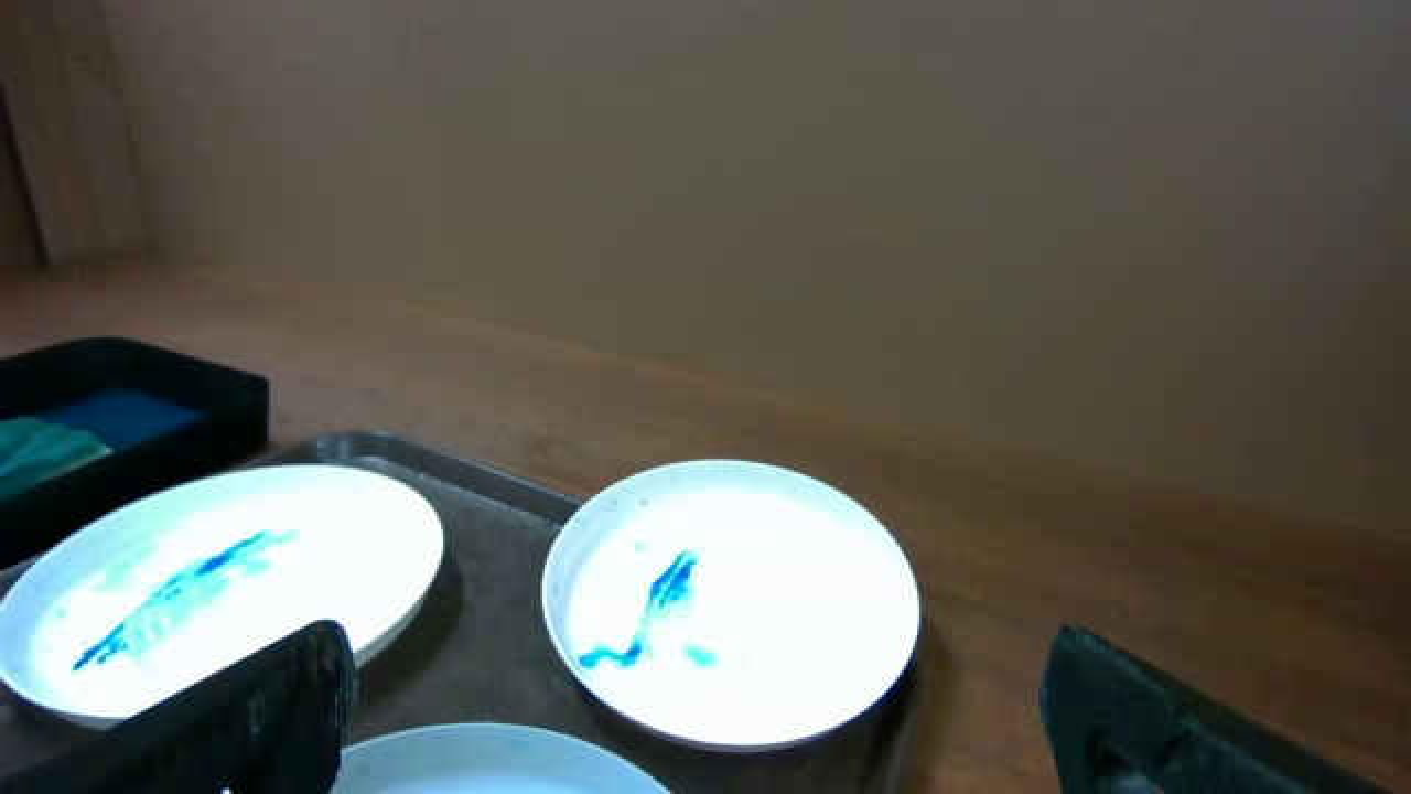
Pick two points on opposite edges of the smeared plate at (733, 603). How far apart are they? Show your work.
Physical size: about 17.8 cm
Opposite edges: (545, 606), (918, 606)
Apparent size = 918 - 545 = 373 px
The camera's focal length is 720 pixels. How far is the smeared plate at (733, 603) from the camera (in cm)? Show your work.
Distance = focal length * physical size / apparent size = 720 * 17.8 / 373 = 34.4 cm
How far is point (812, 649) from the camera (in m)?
0.343
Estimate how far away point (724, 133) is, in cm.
58.8
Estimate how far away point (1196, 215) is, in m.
0.487
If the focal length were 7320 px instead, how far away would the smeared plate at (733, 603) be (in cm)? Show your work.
Distance = focal length * physical size / apparent size = 7320 * 17.8 / 373 = 349.3 cm
